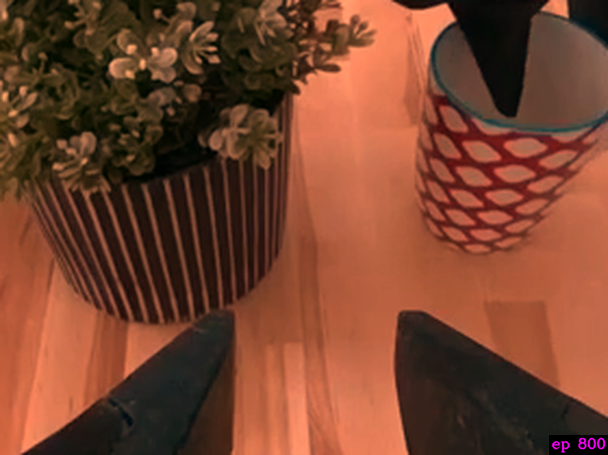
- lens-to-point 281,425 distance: 327mm
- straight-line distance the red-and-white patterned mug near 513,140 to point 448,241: 97mm
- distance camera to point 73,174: 232mm
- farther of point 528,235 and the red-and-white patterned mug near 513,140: point 528,235
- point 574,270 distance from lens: 383mm
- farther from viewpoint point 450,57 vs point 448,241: point 448,241
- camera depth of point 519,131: 298mm
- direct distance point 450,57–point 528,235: 119mm
